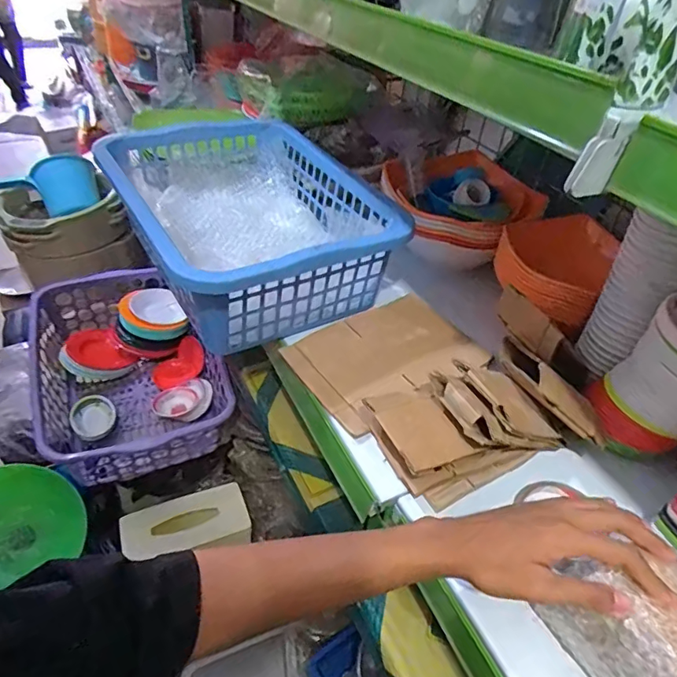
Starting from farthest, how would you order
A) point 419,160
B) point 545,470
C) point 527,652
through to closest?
1. point 419,160
2. point 545,470
3. point 527,652

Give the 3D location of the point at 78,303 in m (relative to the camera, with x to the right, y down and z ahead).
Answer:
(-0.565, -0.076, 1.090)

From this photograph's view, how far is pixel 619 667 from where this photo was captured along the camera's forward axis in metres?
0.35

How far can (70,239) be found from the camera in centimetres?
114.2

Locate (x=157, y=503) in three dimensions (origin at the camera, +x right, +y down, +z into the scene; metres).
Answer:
(-0.351, 0.320, 0.974)

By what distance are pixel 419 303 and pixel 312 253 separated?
0.679 feet

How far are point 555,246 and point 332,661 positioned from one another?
0.72 m

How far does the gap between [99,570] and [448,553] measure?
0.24 meters

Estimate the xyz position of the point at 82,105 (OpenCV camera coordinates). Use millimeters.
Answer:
(-1066, -968, 2086)

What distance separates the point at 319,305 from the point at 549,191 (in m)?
0.41

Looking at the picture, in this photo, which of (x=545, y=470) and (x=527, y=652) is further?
(x=545, y=470)

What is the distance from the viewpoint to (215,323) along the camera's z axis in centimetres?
58.6

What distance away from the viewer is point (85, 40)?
1.91 metres

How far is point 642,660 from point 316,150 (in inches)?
30.76

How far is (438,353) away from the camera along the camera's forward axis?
0.64 meters

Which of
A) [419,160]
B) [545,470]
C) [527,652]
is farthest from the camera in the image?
[419,160]

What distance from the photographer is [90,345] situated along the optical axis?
41.31 inches

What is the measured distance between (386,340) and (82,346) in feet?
2.35

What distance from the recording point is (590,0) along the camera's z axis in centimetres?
29.4

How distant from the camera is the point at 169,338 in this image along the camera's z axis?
106.8cm

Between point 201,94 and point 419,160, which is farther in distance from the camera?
point 201,94

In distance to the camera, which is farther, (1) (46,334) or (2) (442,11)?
(1) (46,334)

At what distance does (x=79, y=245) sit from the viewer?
1148 mm
